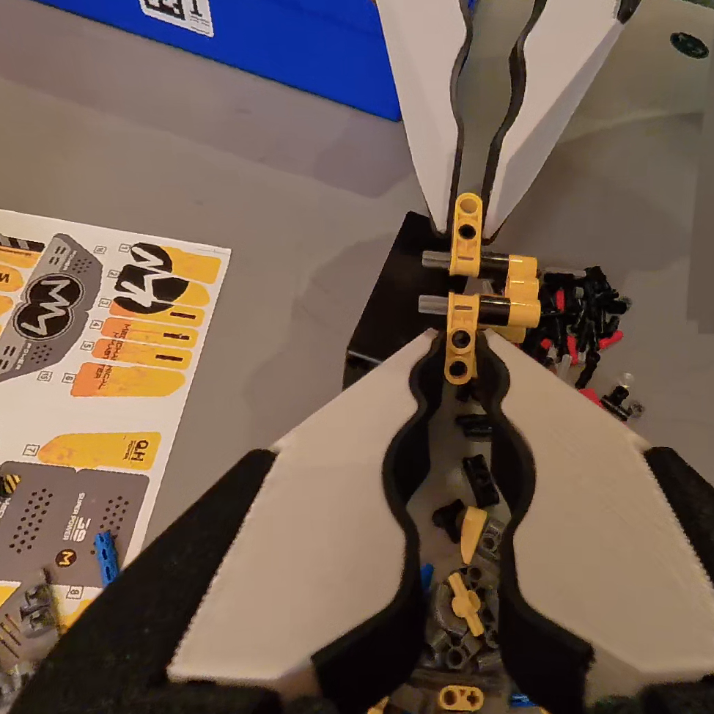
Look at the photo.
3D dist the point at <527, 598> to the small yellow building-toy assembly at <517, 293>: 95mm.
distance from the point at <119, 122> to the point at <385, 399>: 300mm.
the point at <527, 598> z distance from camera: 67mm.
